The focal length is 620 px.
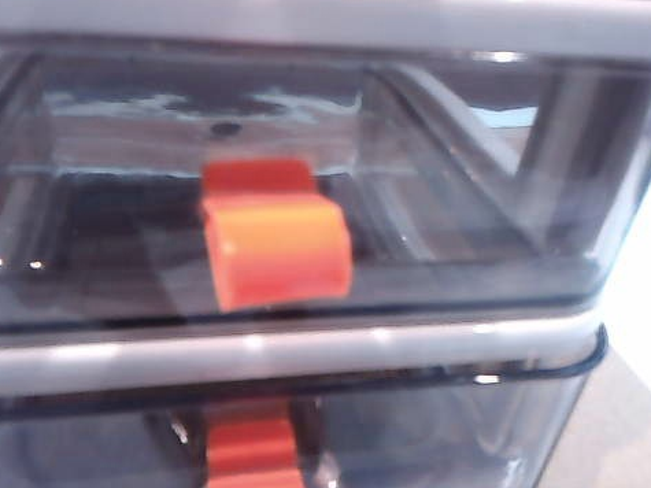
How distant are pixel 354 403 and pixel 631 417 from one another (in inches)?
3.69

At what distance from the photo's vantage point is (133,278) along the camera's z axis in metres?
0.10

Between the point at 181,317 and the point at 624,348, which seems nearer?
the point at 181,317

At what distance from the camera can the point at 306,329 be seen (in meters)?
0.10

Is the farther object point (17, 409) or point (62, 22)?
point (17, 409)

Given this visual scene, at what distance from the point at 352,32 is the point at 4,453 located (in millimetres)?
88

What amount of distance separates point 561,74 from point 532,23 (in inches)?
0.44

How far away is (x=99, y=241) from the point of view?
0.312 ft

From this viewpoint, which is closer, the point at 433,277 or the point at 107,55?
the point at 107,55

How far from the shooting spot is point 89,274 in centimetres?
9.6

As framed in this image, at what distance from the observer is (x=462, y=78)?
3.53 inches

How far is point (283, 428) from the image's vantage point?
0.11 meters

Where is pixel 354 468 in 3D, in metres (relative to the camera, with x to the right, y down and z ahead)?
(0.006, 0.044, 0.120)

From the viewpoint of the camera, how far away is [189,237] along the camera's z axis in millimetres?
97

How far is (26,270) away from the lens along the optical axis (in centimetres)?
9.5

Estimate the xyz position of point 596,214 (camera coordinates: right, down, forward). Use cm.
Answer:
(4.6, -0.5, 10.6)

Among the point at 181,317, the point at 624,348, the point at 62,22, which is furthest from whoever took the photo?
the point at 624,348

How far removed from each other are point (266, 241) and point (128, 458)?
5.1 centimetres

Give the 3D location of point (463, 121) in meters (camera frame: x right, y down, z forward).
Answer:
(0.021, -0.019, 0.095)

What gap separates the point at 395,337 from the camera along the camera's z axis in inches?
4.15

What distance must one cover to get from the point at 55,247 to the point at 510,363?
81mm

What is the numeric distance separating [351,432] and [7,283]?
6.4cm

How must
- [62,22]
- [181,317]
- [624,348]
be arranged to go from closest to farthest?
[62,22] < [181,317] < [624,348]
